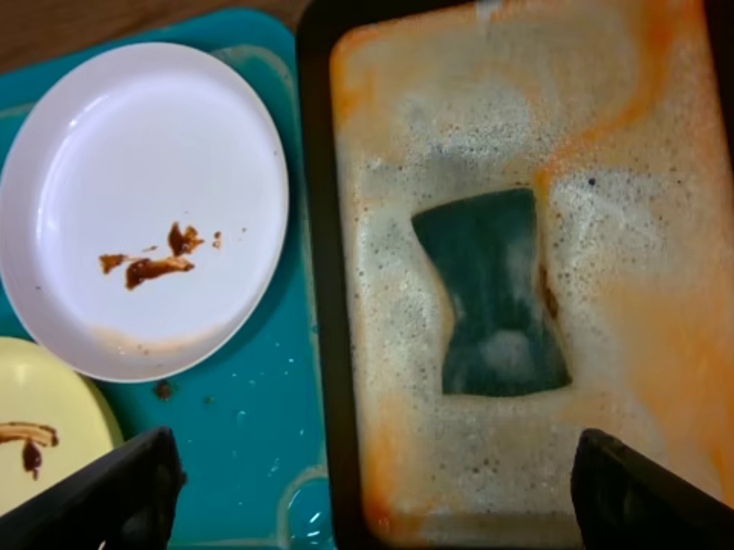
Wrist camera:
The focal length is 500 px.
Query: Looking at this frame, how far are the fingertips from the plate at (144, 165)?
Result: 25.6 centimetres.
